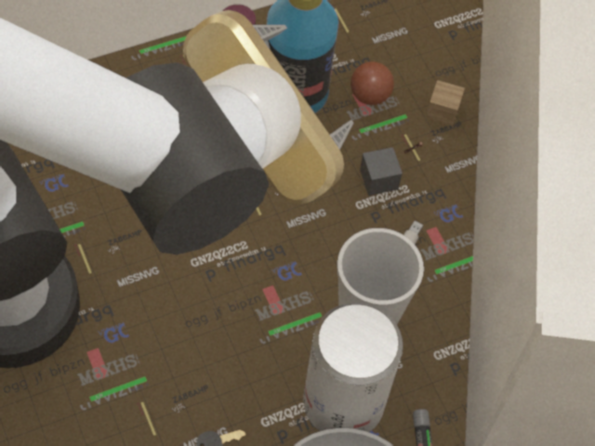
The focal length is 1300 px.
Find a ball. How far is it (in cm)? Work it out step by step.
Pixel: (372, 83)
Edges: (357, 68), (387, 98)
Size in pixels = sqrt((387 - 357)^2 + (98 - 68)^2) = 42 px
True size: about 3.9 cm
Distance from the camera = focal length * true size / size in pixels = 1300 * 3.9 / 42 = 120.7 cm
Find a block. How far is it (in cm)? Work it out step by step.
Pixel: (444, 102)
Edges: (439, 121), (450, 83)
Size in pixels = sqrt((450 - 439)^2 + (121 - 83)^2) = 40 px
True size: about 3.6 cm
Distance from the camera = focal length * true size / size in pixels = 1300 * 3.6 / 40 = 117.0 cm
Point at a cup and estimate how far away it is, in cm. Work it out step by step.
Pixel: (379, 270)
Edges: (338, 258), (418, 285)
Size in pixels = sqrt((418 - 338)^2 + (285 - 258)^2) = 84 px
True size: about 6.5 cm
Distance from the camera = focal length * true size / size in pixels = 1300 * 6.5 / 84 = 100.6 cm
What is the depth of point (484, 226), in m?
1.086
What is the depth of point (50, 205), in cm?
113.4
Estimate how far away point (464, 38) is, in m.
1.253
